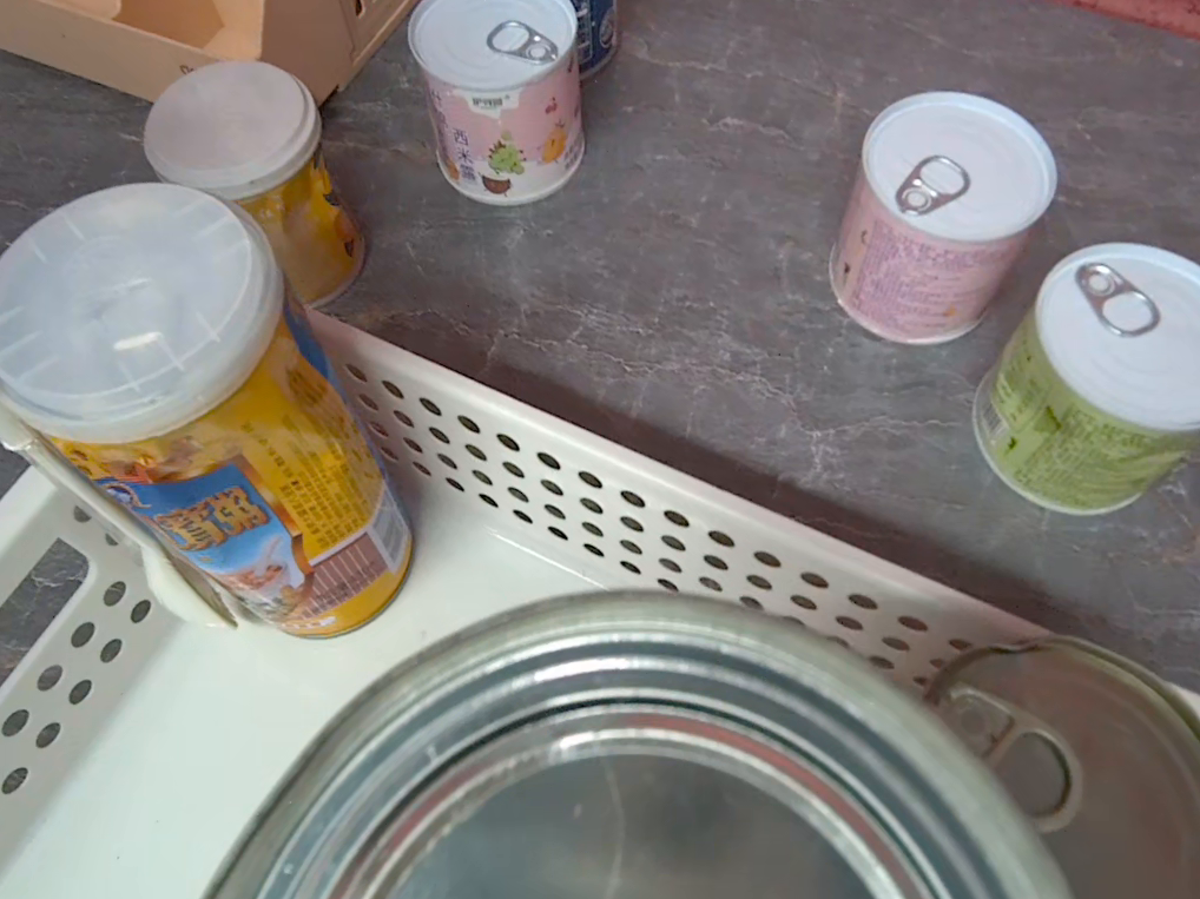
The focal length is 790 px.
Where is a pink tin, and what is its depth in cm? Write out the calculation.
Pixel: (957, 169)
Opposite edges: (851, 195), (1028, 243)
Apparent size = sqrt((1028 - 851)^2 + (243 - 195)^2) = 183 px
Actual size ≈ 6.9 cm
Depth = focal length * actual size / apparent size = 790 * 6.9 / 183 = 29.8 cm
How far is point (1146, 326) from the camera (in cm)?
28.1
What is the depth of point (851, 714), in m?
0.07
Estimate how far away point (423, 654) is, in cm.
8.0
